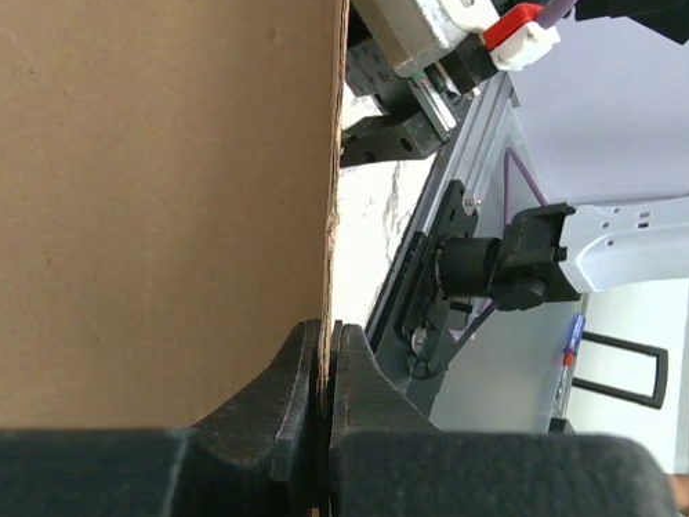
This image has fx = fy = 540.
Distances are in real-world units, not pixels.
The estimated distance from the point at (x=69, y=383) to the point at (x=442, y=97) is 196 mm.
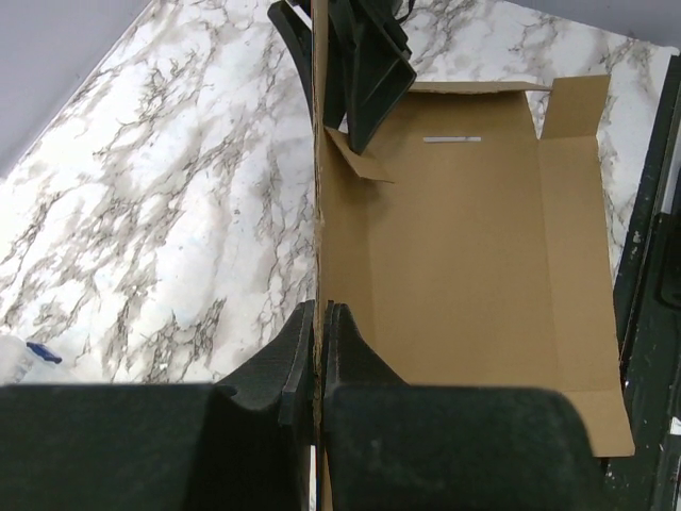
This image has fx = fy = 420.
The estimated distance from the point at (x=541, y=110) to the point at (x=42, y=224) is 623 mm.
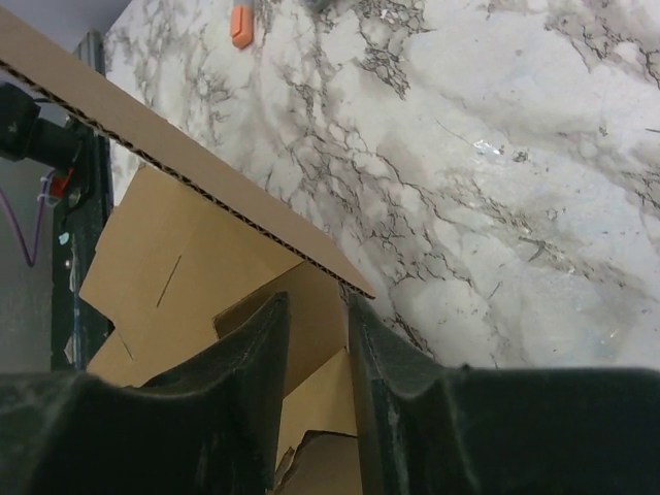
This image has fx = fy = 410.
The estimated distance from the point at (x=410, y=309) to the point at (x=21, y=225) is 727 mm.
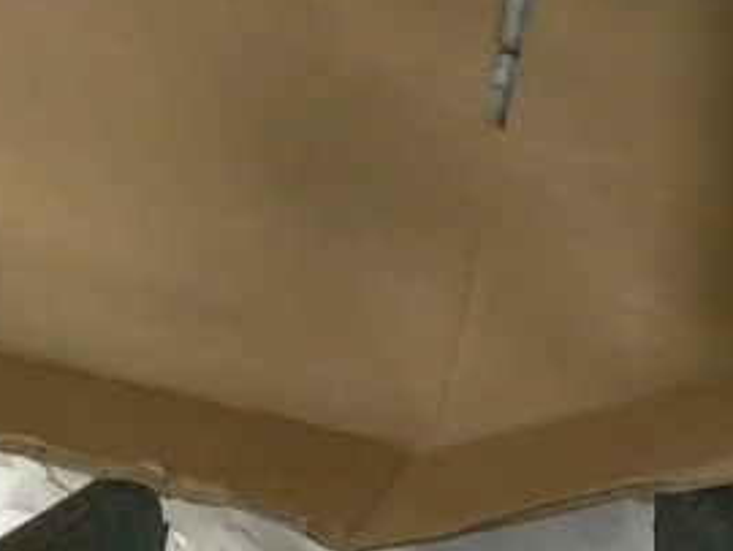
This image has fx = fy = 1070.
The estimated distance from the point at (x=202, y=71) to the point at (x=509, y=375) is 77 mm.
